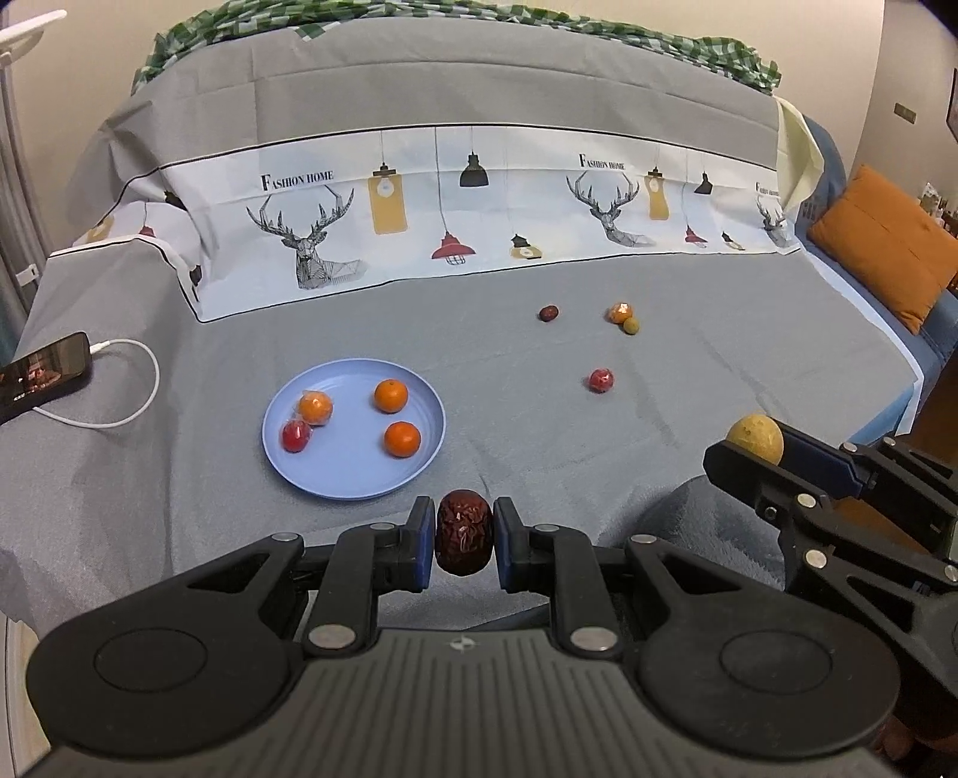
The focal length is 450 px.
One person says the red fruit at x=294, y=434 is left of the small olive fruit at x=631, y=326 in the camera view; another says right. Which word did the correct person use: right or left? Left
Would moving the gripper rightward in the image take it from the red fruit at x=294, y=434 toward the dark red wrinkled date? Yes
If a card slides sideways across the lens and the dark red wrinkled date is still visible after the small olive fruit at x=631, y=326 is hidden, which side did the card come from, left or right? Right
